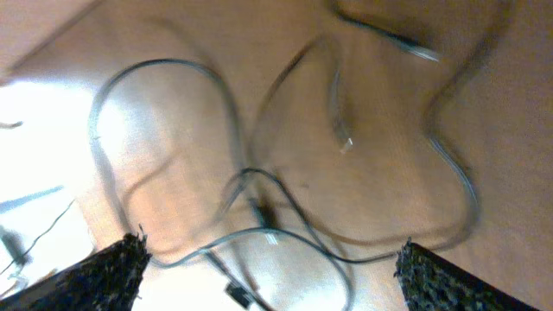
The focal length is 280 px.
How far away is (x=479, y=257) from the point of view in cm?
22.4

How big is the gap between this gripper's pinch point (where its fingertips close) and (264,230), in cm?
18.5

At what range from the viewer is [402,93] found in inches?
8.39

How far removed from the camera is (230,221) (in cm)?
28.6

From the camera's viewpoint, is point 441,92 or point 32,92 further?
point 32,92

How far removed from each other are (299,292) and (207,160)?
0.529ft

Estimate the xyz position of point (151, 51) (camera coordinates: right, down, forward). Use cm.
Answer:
(-12.0, -10.0, 26.6)

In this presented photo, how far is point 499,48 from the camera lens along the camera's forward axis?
0.621ft

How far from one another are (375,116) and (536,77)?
105 millimetres

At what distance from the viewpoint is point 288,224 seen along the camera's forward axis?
0.876ft

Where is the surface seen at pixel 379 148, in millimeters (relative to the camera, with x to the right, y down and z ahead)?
(83, -7, 227)

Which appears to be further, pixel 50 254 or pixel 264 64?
pixel 50 254

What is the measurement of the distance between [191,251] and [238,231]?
0.07 meters

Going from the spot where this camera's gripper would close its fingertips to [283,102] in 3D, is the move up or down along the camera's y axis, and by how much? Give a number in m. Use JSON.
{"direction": "up", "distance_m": 0.080}

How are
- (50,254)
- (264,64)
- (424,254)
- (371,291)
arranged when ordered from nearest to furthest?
(424,254)
(264,64)
(371,291)
(50,254)

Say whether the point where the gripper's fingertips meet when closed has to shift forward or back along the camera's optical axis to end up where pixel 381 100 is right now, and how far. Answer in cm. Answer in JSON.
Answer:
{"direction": "forward", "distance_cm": 12.3}

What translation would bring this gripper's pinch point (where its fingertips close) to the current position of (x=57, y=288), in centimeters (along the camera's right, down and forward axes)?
(-4.7, -0.5, -3.4)

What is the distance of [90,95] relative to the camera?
30.0 centimetres

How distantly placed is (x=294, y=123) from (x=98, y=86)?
21.6 centimetres

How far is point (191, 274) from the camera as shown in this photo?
1.045 ft

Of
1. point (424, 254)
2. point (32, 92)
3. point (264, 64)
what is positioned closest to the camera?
point (424, 254)

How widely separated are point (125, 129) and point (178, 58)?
10.0 centimetres

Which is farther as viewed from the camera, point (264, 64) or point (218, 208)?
point (218, 208)

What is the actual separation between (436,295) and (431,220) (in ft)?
0.56

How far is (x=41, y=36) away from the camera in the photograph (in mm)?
288

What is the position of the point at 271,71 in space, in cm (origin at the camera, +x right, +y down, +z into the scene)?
(-0.4, -7.2, 23.8)

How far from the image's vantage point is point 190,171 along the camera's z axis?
286 millimetres
